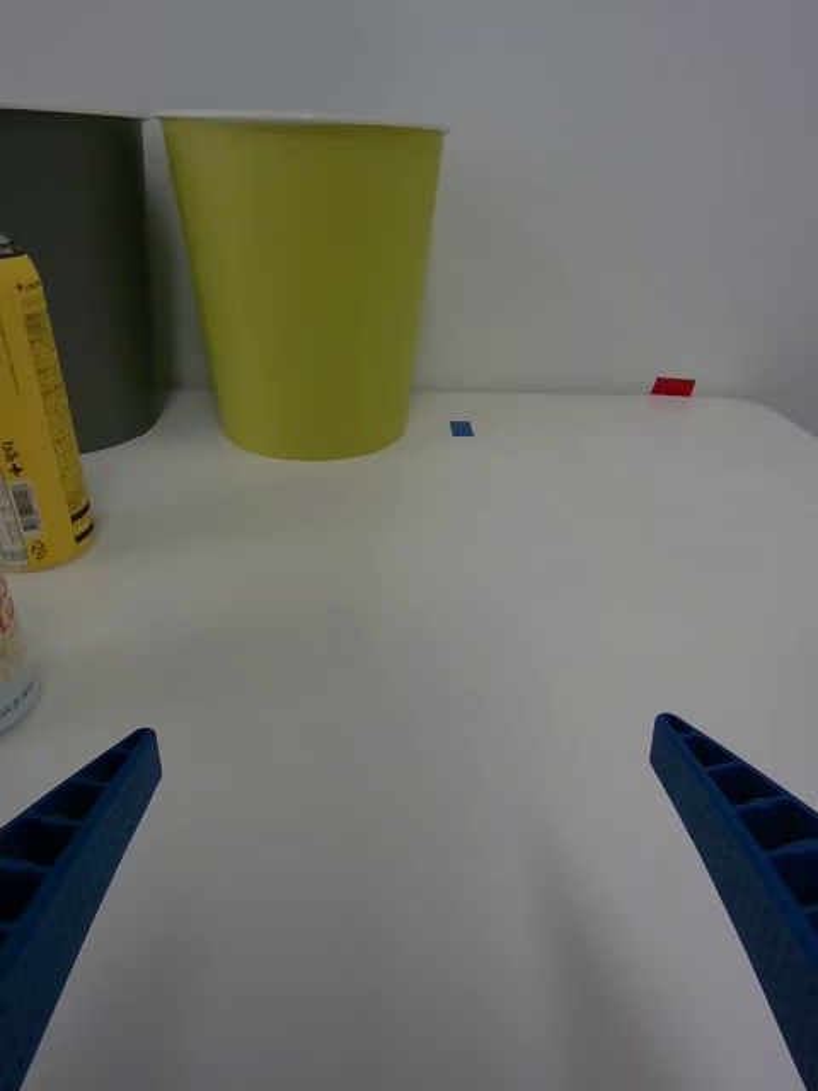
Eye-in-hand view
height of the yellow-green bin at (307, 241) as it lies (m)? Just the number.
0.223

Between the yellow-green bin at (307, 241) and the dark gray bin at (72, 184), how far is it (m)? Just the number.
0.155

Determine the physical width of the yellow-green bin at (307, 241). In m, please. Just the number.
0.166

